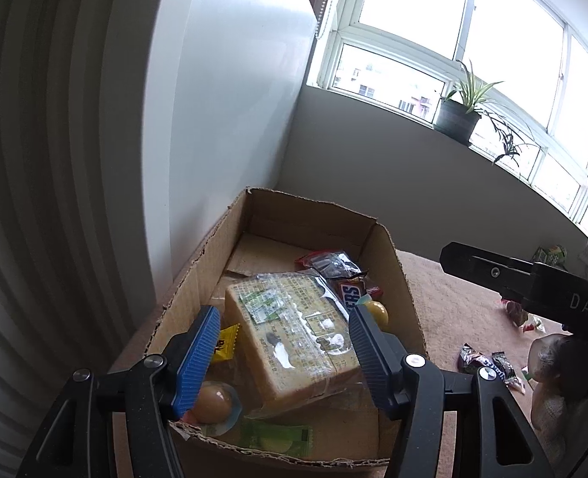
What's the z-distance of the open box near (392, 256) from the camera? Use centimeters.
around 25.5 cm

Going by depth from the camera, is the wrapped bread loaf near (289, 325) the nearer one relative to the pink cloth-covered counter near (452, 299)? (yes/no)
yes

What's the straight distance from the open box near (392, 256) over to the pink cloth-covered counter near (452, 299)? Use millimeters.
around 156 mm

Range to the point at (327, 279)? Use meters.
around 0.235 m

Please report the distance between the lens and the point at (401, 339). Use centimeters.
around 18.7 cm

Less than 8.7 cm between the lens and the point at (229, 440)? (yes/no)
no

